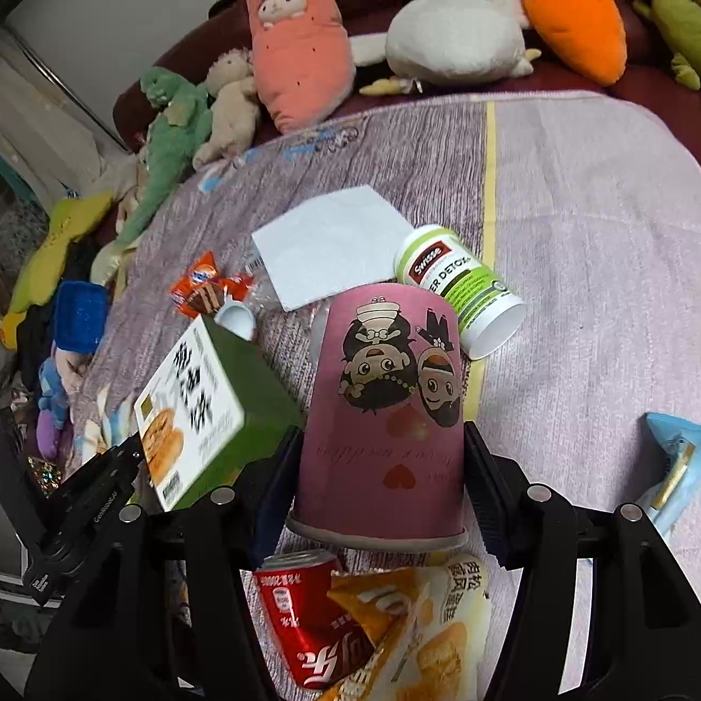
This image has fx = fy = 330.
Measured across, the pink cup located at <381, 468> comes to 5 cm.
In this image, the depth of the pink cup located at <381, 468> is roughly 9 cm.
